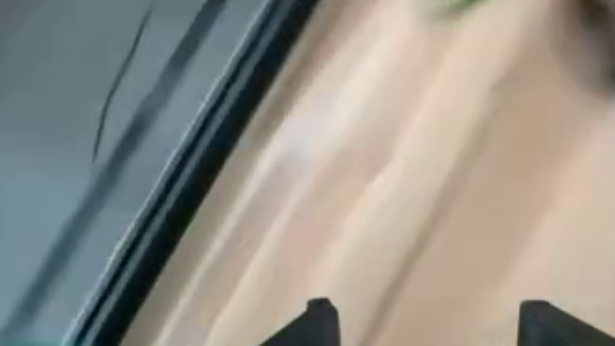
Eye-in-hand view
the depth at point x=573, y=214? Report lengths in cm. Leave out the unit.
25.7
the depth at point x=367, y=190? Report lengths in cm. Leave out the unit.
31.3
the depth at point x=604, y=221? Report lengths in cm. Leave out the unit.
24.9
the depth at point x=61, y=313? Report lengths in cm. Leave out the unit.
162.1
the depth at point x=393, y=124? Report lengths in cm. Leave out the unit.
32.0
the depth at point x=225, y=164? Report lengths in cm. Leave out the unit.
36.7
